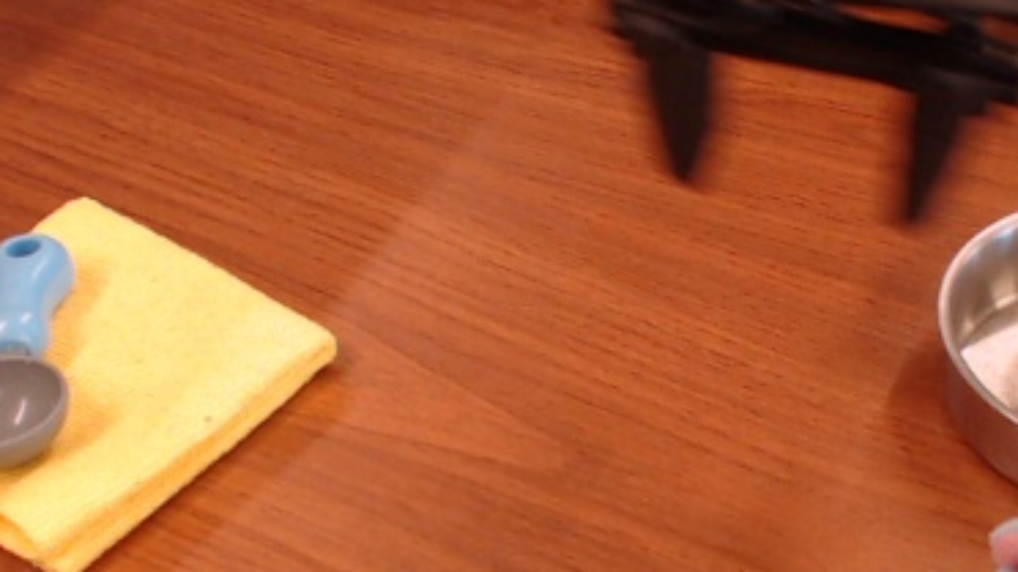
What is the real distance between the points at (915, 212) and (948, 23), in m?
0.045
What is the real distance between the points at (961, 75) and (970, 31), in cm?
1.0
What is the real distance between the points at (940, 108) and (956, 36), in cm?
1.6
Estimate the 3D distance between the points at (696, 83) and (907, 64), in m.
0.050
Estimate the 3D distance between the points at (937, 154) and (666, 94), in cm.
6.3
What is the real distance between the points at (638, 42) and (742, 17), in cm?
2.4
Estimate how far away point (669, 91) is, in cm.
38.2
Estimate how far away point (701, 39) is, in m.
0.373
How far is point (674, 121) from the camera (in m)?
0.389
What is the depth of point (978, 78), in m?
0.354
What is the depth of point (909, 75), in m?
0.369
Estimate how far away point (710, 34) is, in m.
0.378
